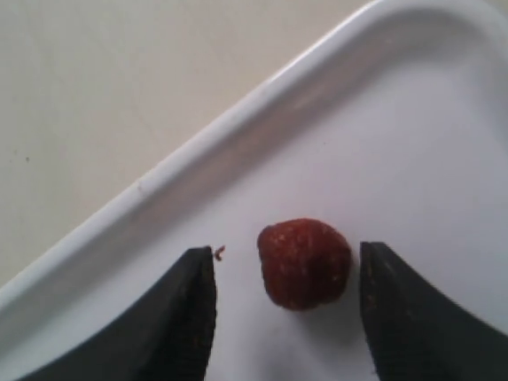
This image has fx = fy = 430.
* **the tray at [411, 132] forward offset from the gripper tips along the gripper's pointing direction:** 0.024 m
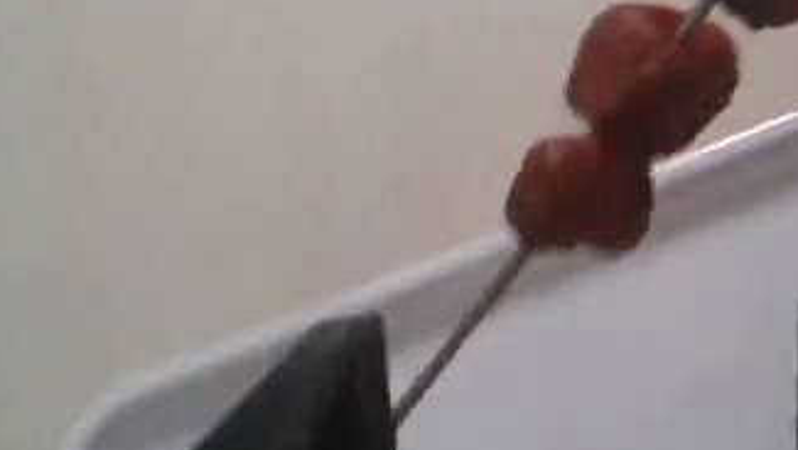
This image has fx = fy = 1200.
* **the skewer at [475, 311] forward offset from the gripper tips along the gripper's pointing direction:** 0.194 m
